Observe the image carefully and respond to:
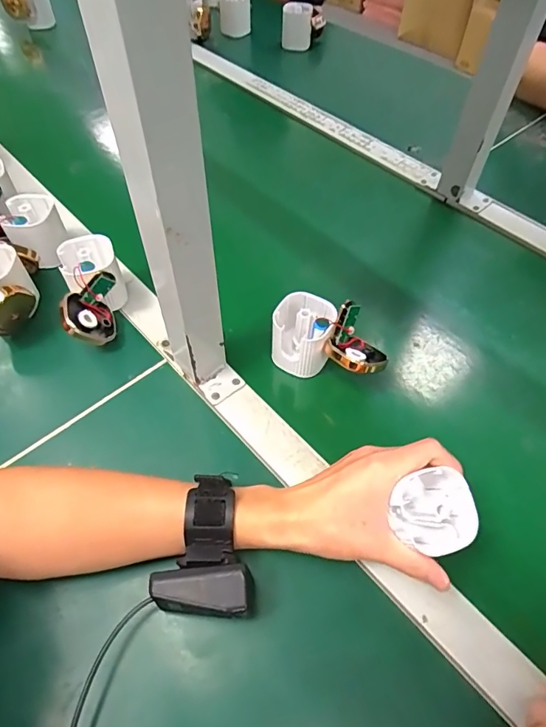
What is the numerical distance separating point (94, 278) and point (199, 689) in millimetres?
358

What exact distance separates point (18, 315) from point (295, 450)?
11.96 inches

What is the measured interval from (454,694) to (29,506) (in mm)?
313

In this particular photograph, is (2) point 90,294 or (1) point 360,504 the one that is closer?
(1) point 360,504

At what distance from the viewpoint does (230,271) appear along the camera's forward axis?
0.584 metres

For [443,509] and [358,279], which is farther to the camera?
[358,279]

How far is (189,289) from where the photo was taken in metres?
0.349

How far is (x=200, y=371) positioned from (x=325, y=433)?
0.163 metres

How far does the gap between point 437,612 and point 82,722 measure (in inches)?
9.93

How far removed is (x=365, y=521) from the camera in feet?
1.039

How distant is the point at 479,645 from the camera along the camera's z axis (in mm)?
326

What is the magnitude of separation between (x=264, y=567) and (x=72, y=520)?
0.143 metres

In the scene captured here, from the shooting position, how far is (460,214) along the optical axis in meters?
0.643

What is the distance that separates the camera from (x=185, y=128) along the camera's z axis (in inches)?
10.18

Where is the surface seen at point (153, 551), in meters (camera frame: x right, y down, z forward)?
(-0.087, 0.136, 0.332)

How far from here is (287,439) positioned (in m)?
0.416

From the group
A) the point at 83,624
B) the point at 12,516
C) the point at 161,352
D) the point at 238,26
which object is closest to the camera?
the point at 12,516

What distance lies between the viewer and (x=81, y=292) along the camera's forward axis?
45.9 centimetres

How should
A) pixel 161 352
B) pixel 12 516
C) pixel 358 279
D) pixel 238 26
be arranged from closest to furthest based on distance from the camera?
pixel 12 516 → pixel 161 352 → pixel 358 279 → pixel 238 26

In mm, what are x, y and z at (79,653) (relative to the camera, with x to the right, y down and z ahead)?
(-141, 212, 336)

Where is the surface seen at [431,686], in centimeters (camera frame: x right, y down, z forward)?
(10.7, 21.8, 31.1)

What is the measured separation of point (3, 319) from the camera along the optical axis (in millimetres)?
446
